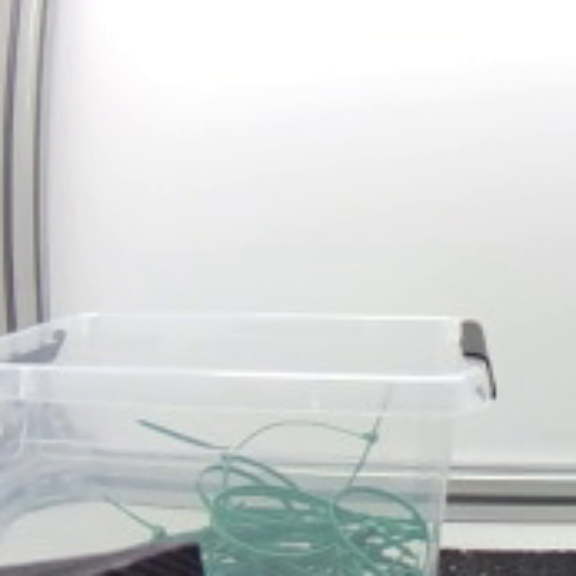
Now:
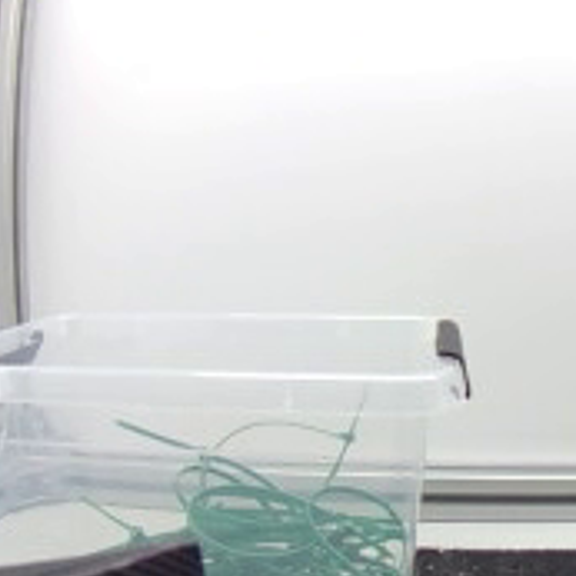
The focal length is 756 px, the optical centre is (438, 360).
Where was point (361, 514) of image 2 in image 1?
[383, 514]
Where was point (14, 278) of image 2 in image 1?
[35, 277]
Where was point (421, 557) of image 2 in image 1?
[443, 558]
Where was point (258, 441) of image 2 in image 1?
[280, 440]
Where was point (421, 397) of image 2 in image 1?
[446, 398]
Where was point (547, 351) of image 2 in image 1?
[568, 352]
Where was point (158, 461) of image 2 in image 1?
[180, 460]
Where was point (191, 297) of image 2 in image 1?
[212, 298]
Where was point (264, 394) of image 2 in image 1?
[288, 393]
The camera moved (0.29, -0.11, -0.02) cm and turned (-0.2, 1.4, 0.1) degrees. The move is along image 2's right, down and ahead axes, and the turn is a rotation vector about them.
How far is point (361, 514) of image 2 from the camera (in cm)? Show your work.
In image 1: (383, 514)
Lens distortion: small
With the camera's turn undone = (383, 514) rotated by (0.2, -1.4, -0.1) degrees = (365, 512)
Shift in x = 365 - 361 = 4 px, too small to triangulate
Estimated depth ≈ 33.6 cm
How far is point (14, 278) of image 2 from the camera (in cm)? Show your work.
In image 1: (35, 277)
Lens distortion: too large to triangulate
Estimated depth ≈ 58.3 cm
